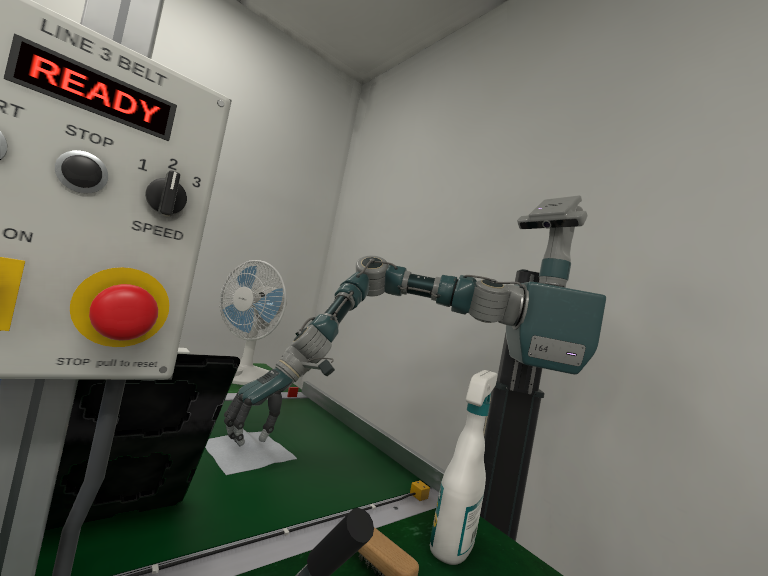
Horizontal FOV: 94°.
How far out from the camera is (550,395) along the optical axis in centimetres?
131.6

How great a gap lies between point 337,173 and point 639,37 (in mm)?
1910

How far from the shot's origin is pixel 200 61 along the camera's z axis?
2.072 meters

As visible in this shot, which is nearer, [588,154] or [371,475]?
[371,475]

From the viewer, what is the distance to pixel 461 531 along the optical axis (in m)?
0.507

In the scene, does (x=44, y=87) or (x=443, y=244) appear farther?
(x=443, y=244)

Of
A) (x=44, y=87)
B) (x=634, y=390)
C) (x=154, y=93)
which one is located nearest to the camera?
(x=44, y=87)

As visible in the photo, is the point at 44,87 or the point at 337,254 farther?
the point at 337,254

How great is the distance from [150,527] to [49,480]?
8.54 inches

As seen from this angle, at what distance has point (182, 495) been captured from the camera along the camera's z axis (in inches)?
20.37

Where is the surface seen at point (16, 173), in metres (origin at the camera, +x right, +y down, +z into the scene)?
(-0.240, -0.075, 0.233)

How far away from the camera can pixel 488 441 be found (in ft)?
3.569

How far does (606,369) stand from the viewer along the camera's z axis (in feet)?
3.917

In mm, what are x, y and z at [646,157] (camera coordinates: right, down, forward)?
(891, -443, 1211)

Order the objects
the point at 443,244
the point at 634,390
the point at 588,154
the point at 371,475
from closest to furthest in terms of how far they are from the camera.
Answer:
1. the point at 371,475
2. the point at 634,390
3. the point at 588,154
4. the point at 443,244

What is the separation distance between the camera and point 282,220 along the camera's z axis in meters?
2.478

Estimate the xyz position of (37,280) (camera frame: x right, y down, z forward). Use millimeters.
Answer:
(-237, -5, 244)

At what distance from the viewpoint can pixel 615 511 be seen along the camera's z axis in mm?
1110

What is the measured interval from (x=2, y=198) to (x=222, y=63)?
2.421m

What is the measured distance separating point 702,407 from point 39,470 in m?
1.389

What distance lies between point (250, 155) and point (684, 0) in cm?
217.5

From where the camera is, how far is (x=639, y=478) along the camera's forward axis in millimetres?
1079

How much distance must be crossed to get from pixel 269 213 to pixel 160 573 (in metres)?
2.237
